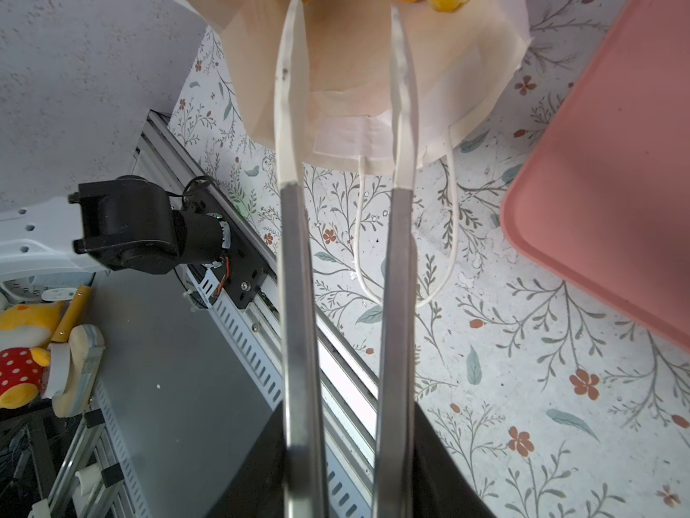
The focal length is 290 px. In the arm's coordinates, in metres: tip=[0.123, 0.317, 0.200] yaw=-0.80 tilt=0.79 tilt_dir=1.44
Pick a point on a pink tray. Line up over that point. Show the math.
Pink tray: at (635, 206)
Spot straight below the gripper: (460, 337)
Offset right in the image: about 0.118 m
Offset up in the image: about 0.089 m
Image right, in the arm's axes = (cos(yaw), sin(yaw)) = (cos(-0.80), sin(-0.80)) = (0.697, -0.717)
Image up, in the arm's axes = (-sin(yaw), cos(yaw)) = (0.717, 0.697)
Move = offset right * image right + offset up * image up = 0.118 * (0.697, -0.717) + 0.089 * (0.717, 0.697) = (0.146, -0.023) m
Goal = tip + move = (0.123, 0.317) + (0.146, -0.023) = (0.269, 0.294) m
Distance to move = sqrt(0.146^2 + (-0.023)^2) = 0.148 m
Lined up before moving (within 0.02 m)? 0.148 >= 0.02, so no
